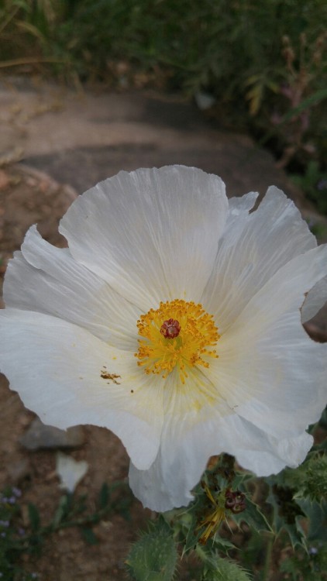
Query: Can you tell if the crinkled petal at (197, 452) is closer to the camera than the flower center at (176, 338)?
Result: yep
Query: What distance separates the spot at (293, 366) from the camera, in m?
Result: roughly 0.275 metres
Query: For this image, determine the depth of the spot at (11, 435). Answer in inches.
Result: roughly 16.0 inches
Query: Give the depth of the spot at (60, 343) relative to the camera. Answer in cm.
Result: roughly 30.1 centimetres
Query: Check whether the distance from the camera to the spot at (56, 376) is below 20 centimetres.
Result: nope
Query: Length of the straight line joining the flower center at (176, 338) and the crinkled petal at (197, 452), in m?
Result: roughly 0.054 metres
